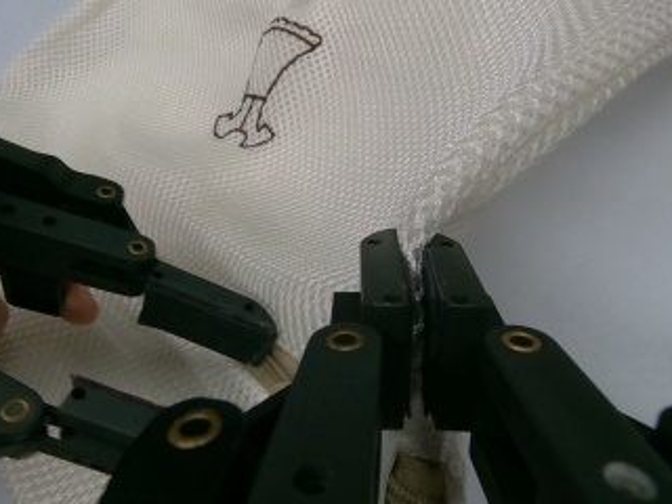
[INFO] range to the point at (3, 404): 10.2 cm
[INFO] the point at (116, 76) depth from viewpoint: 29.2 cm
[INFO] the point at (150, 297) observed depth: 13.3 cm
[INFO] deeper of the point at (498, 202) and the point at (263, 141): The point at (263, 141)
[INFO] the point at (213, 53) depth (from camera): 27.3 cm
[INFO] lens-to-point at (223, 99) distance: 25.1 cm
